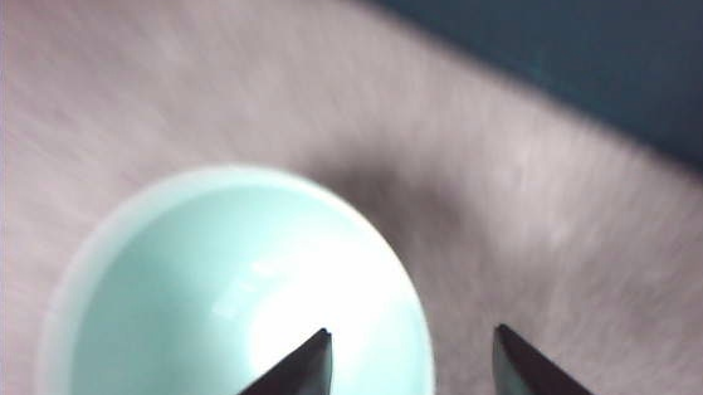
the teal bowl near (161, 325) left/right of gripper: left
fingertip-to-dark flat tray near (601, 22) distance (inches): 5.6
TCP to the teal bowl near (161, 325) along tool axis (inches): 2.8
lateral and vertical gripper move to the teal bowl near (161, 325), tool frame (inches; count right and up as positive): -3.5, -1.6
